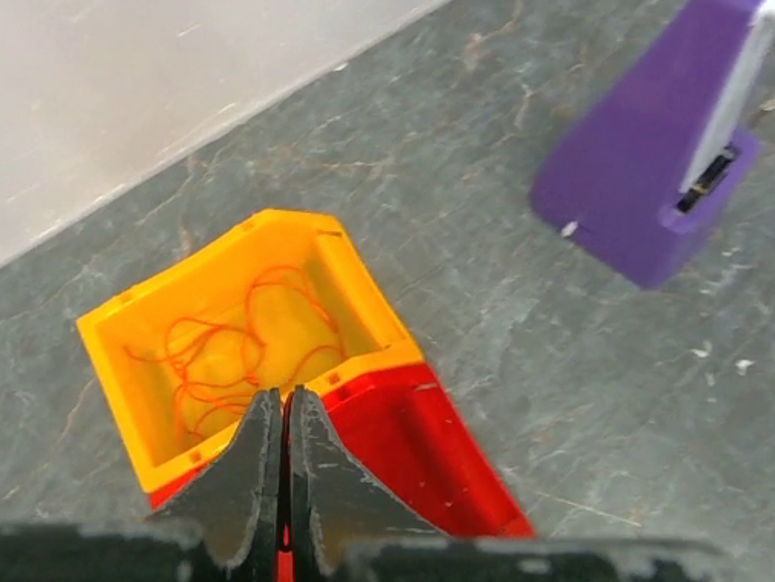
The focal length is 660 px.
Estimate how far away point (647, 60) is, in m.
0.318
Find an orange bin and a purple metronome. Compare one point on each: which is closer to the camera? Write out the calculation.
Orange bin: pixel (265, 314), depth ≈ 46.8 cm
Purple metronome: pixel (645, 169), depth ≈ 36.4 cm
Comparison: 36.4 < 46.8
Answer: purple metronome
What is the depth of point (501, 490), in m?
0.375
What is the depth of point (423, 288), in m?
0.461
